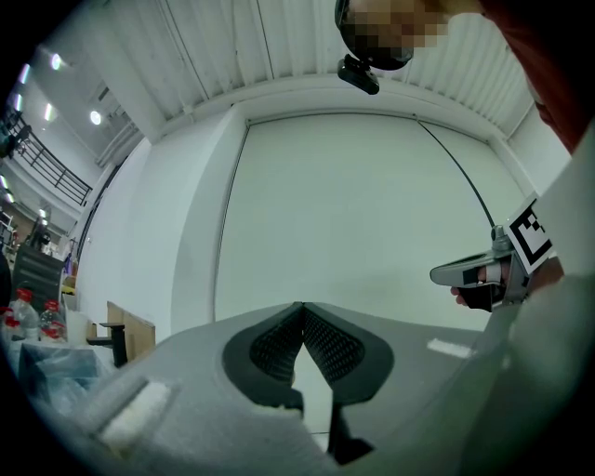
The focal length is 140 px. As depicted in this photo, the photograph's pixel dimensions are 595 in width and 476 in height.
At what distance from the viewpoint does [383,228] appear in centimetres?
54.6

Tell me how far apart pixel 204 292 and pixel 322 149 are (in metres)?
0.971

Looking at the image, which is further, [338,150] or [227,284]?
[338,150]

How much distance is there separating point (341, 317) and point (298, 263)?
45.7 centimetres

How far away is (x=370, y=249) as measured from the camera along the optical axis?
0.520 meters

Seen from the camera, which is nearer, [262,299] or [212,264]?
[262,299]

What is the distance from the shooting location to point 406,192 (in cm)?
59.8

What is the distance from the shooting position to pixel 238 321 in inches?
2.99

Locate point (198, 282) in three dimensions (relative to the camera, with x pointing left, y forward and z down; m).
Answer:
(0.383, 0.463, 0.181)

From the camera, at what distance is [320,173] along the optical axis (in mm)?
698

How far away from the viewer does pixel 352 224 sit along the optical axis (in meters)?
0.569

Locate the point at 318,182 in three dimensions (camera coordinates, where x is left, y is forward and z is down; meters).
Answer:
(-0.106, 0.674, -0.266)

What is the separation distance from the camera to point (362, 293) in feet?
1.524

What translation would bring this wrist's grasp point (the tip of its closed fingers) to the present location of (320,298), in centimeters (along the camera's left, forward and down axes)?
(-7.5, 36.7, 17.6)

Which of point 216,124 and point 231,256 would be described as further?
point 216,124

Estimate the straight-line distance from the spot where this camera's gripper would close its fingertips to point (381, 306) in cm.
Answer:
49.1

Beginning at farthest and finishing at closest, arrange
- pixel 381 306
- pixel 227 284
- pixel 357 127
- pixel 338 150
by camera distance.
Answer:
1. pixel 357 127
2. pixel 338 150
3. pixel 227 284
4. pixel 381 306

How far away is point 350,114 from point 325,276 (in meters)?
1.325

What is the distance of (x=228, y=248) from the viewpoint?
595 mm

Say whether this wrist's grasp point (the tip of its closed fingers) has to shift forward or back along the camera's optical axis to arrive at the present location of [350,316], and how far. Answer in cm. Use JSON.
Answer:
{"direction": "back", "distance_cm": 2.7}

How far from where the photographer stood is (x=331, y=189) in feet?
2.134

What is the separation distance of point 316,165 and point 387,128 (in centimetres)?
76.3

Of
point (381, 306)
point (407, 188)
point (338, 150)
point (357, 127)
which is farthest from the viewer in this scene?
point (357, 127)

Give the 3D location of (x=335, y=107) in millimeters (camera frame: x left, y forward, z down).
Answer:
(-334, 961, -1136)

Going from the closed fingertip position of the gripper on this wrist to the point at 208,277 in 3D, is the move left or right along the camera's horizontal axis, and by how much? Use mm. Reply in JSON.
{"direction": "left", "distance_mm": 383}

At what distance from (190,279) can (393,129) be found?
62.43 inches

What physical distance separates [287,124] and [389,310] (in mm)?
1357
